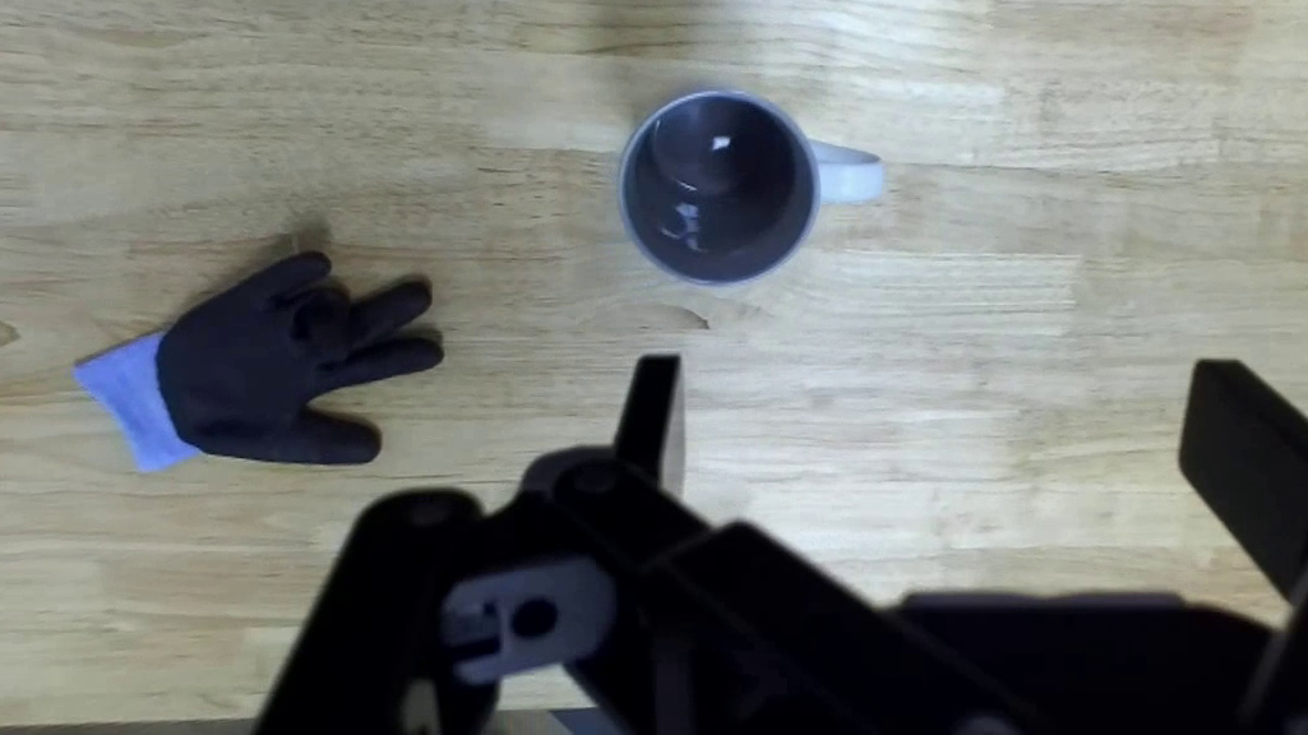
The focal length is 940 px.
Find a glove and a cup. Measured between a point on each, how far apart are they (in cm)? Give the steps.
Glove: pixel (274, 343), depth: about 50.0 cm
Cup: pixel (728, 181), depth: about 50.6 cm
Gap in the image plane: about 25.7 cm
Depth gap = 50.6 - 50.0 = 0.6 cm
Total distance = sqrt(gap in the image plane^2 + depth gap^2) = sqrt(25.7^2 + 0.6^2) = 25.7 cm
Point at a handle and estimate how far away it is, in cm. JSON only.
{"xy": [853, 169], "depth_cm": 41.4}
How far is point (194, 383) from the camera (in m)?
0.507
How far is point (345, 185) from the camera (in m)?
0.496
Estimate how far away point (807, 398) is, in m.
0.565
